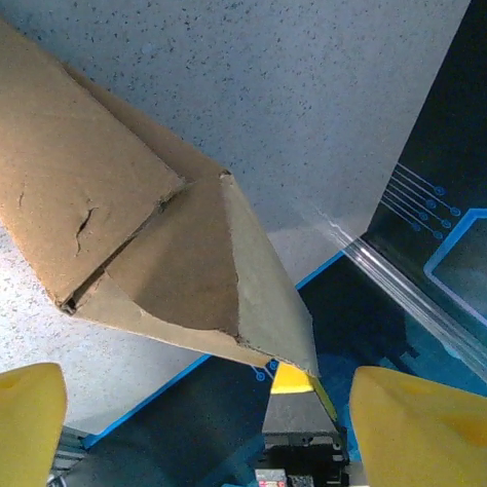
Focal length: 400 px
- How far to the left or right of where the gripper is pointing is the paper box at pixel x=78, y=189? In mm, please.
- Should be 40 mm left.
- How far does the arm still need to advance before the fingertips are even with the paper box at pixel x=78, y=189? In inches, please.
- 1.9 in or so.
